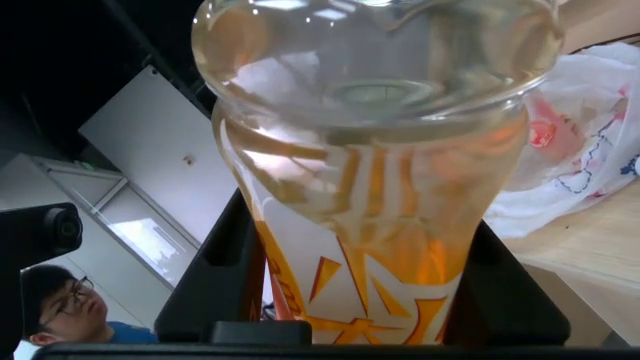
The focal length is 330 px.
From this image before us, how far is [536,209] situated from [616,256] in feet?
0.344

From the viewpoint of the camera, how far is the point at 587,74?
19.39 inches

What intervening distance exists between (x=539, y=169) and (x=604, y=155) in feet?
0.481

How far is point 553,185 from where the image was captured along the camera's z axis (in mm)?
427

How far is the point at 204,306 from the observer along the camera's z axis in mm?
69

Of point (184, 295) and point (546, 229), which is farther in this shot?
point (546, 229)

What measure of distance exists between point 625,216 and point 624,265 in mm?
62

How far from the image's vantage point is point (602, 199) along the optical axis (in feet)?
1.260

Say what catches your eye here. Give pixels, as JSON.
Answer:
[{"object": "bottle", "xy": [370, 200]}]

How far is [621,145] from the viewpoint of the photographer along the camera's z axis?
1.216ft

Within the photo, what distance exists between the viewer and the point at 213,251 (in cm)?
8.4

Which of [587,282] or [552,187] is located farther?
[552,187]

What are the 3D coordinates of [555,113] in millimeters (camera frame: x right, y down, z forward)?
(350, -97, 483)

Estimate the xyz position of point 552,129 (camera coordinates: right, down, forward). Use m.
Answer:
(0.355, -0.075, 0.496)

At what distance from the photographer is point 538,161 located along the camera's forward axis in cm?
53.5

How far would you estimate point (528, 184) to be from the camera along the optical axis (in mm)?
469

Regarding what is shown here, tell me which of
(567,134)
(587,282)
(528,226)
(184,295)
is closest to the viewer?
(184,295)

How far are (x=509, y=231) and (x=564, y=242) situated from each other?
6.5cm
